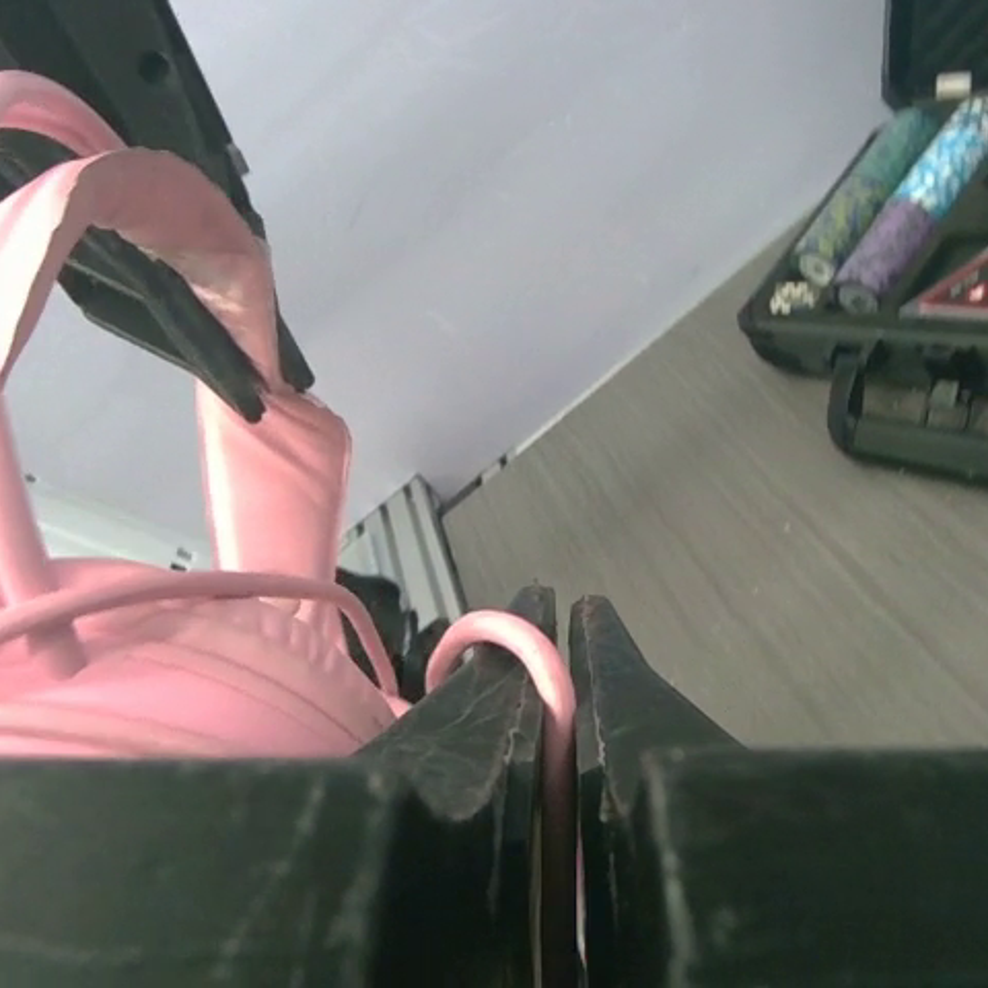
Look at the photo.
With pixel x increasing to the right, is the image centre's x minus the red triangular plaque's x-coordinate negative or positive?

Negative.

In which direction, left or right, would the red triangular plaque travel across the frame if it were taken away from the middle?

Right.

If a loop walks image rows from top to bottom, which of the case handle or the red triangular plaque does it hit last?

The case handle.

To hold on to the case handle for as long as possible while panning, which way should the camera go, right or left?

Right.

